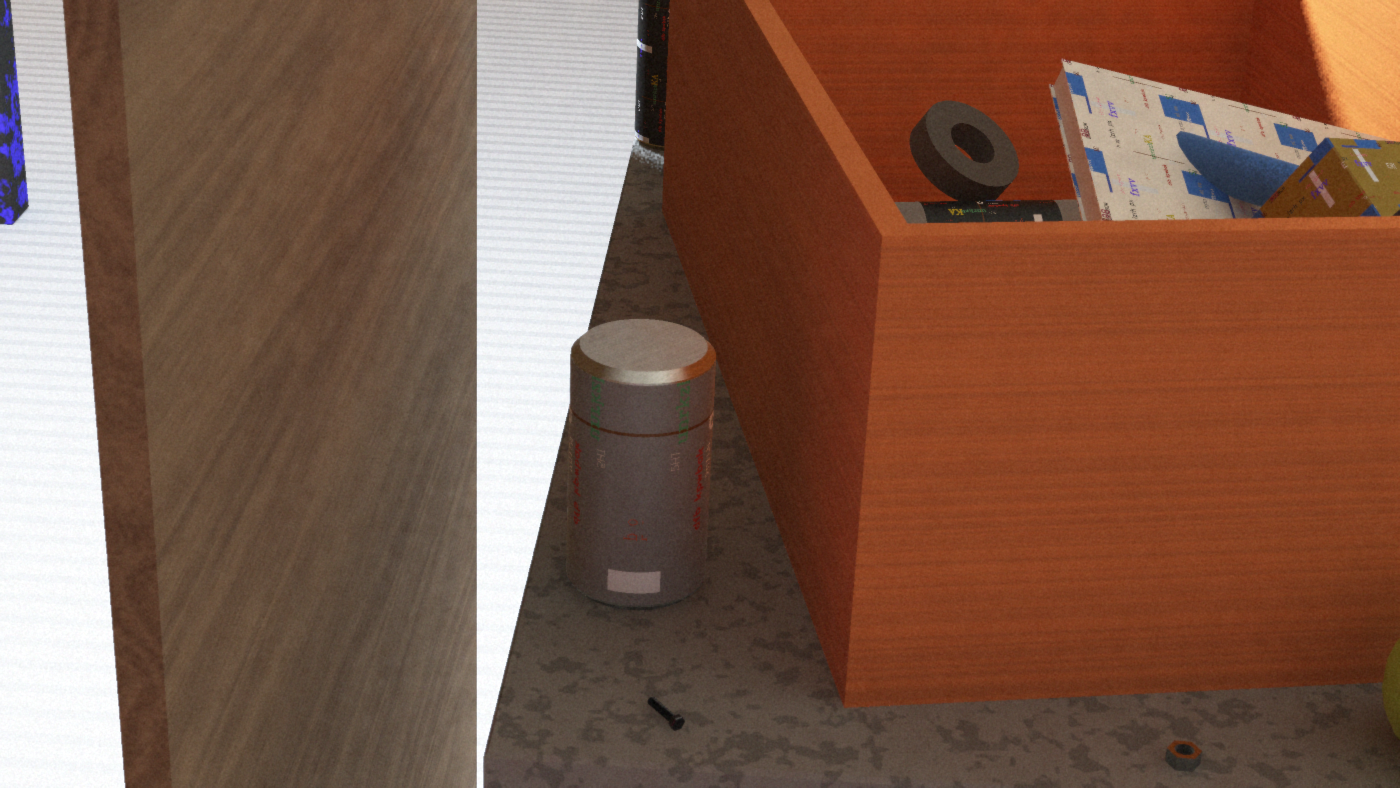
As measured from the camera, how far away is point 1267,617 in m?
1.015

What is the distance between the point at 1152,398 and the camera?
959 mm

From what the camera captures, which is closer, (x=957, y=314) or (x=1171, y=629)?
(x=957, y=314)

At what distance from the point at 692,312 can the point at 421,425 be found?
28.8cm

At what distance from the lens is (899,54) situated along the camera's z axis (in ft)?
4.923

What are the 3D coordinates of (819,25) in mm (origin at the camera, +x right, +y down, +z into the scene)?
(77, -237, 1484)

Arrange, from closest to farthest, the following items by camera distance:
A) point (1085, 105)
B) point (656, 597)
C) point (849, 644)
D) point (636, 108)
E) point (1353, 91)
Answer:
point (849, 644), point (656, 597), point (1085, 105), point (1353, 91), point (636, 108)

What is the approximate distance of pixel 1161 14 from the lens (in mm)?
1515

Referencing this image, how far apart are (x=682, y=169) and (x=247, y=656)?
48.1 centimetres

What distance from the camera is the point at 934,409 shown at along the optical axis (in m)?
0.946

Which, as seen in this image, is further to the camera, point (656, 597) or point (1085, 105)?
point (1085, 105)

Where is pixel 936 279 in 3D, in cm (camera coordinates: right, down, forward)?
(9.4, -4.6, 92.0)

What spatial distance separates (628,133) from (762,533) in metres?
2.870

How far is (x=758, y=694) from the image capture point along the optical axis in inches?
39.76

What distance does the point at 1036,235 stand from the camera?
0.918 metres

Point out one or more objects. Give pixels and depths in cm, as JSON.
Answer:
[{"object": "bolt", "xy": [667, 714], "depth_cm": 98.5}]

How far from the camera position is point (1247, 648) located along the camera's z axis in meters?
1.021

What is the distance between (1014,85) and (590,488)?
593 mm
